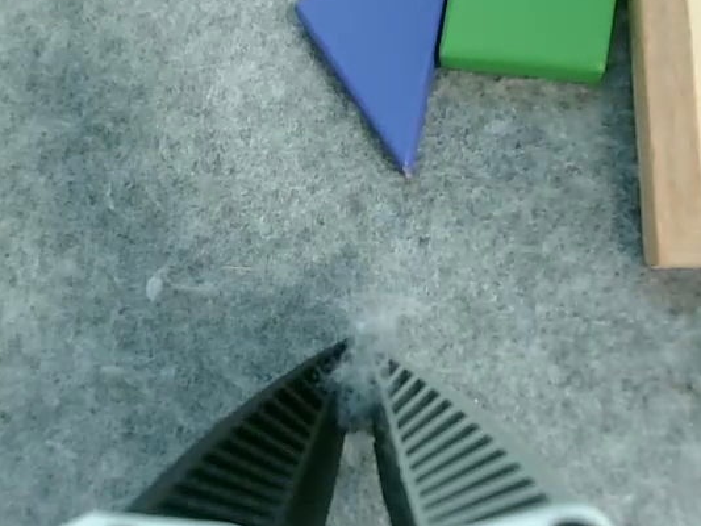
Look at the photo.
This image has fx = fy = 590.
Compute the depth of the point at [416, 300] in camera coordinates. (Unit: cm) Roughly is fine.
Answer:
13
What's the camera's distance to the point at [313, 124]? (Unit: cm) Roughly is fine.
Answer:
14
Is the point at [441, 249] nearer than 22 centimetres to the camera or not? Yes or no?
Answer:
Yes
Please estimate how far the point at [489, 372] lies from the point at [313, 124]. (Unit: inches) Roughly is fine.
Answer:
3
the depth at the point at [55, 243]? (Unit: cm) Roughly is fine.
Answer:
16
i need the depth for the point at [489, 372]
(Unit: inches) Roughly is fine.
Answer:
5
